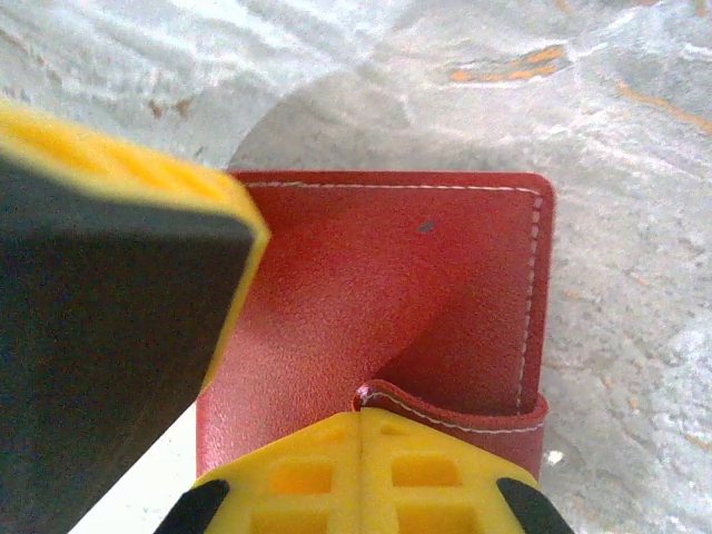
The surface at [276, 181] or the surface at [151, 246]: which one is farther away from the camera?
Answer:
the surface at [276, 181]
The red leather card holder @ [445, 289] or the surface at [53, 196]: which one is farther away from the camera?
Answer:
the red leather card holder @ [445, 289]
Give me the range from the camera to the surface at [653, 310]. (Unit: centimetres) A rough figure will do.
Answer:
9cm
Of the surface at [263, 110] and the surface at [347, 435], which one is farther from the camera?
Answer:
the surface at [263, 110]
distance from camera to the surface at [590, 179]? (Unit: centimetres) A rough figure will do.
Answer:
9cm
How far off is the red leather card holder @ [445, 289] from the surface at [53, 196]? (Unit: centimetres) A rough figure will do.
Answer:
7cm
